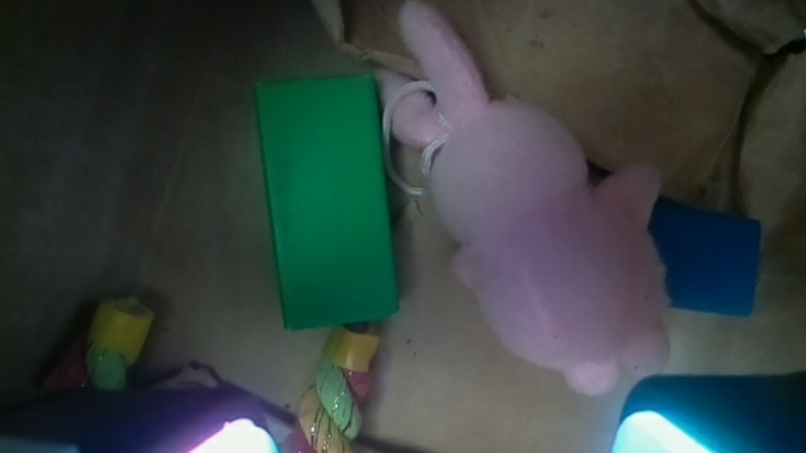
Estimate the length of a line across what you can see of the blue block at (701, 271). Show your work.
Real size ≈ 2.9 cm
Edge pixels: (696, 310), (710, 212)
Size in pixels = sqrt((710 - 696)^2 + (310 - 212)^2) = 99 px
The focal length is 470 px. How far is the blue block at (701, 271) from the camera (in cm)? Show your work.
Depth = focal length * real size / size in pixels = 470 * 2.9 / 99 = 13.8 cm
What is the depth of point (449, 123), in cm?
11.7
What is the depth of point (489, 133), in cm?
11.0
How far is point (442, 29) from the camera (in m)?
0.114
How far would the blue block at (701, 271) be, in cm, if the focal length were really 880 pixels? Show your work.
Depth = focal length * real size / size in pixels = 880 * 2.9 / 99 = 25.8 cm
